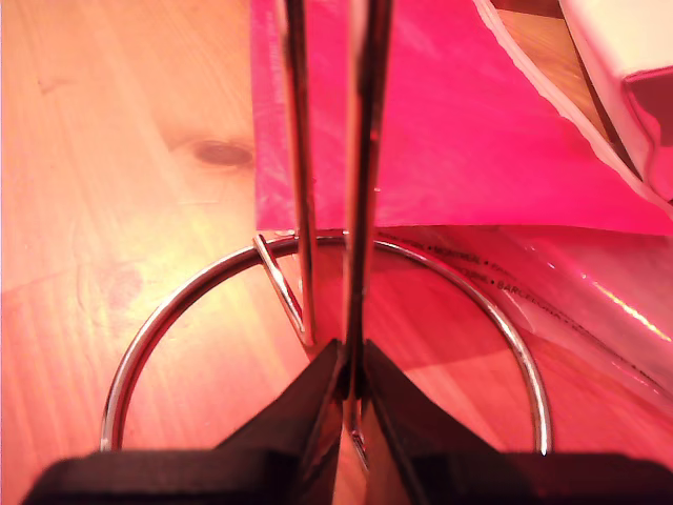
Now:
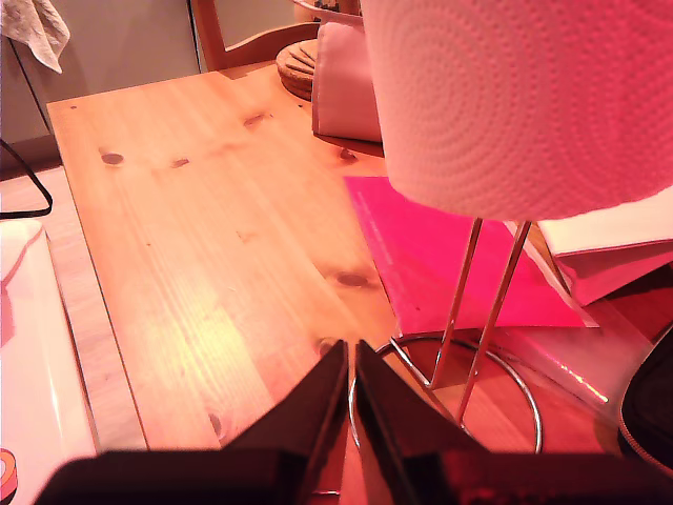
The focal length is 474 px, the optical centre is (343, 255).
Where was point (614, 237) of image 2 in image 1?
out of view
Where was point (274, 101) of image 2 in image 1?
out of view
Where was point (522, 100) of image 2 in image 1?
out of view
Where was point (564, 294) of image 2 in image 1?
[629, 176]
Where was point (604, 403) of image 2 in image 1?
out of view
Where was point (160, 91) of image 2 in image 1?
out of view
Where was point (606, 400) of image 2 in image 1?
out of view
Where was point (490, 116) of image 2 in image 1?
out of view
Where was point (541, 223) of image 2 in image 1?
[593, 27]
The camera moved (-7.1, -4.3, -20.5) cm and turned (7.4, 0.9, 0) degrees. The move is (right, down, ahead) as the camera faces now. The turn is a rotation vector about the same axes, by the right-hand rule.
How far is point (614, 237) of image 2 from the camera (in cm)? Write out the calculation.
Same point in image 1: out of view, so can't triangulate
Depth ≈ 38.0 cm
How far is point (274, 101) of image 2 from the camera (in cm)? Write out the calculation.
Same point in image 1: out of view, so can't triangulate
Depth ≈ 71.1 cm
